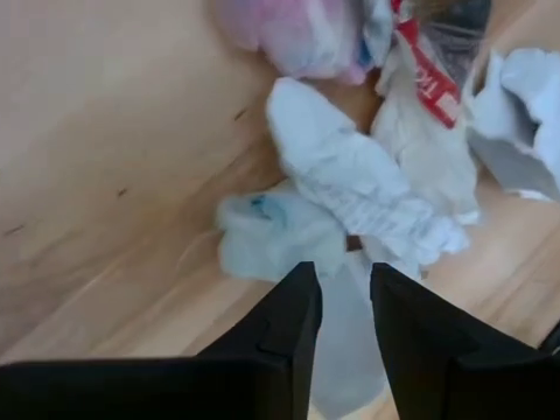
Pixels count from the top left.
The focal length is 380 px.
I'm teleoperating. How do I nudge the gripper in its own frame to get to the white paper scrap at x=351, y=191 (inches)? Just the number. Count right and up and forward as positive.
+0.1, +0.8, +1.0
